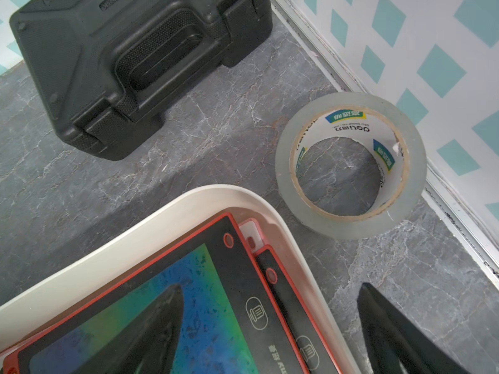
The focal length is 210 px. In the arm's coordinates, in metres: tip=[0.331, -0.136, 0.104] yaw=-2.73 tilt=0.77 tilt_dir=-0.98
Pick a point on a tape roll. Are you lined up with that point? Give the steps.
Tape roll: at (350, 223)
Going straight down, the gripper lands at: (286, 283)
Error right in the picture ≈ 0.044 m
Error up in the picture ≈ 0.038 m
Picture right, in the arm's axes = (cos(yaw), sin(yaw)) = (cos(-2.73), sin(-2.73)) = (-0.916, -0.400)
Picture up, in the arm's axes = (-sin(yaw), cos(yaw)) = (0.400, -0.916)
Move = error right × picture right + error up × picture up = 0.044 × (-0.916, -0.400) + 0.038 × (0.400, -0.916) = (-0.025, -0.052) m
New position = tip + move = (0.331, -0.136) + (-0.025, -0.052) = (0.306, -0.188) m
Length of the move = √((-0.025)² + (-0.052)²) = 0.058 m
Lined up (within 0.02 m)? 0.058 ≥ 0.02, so no
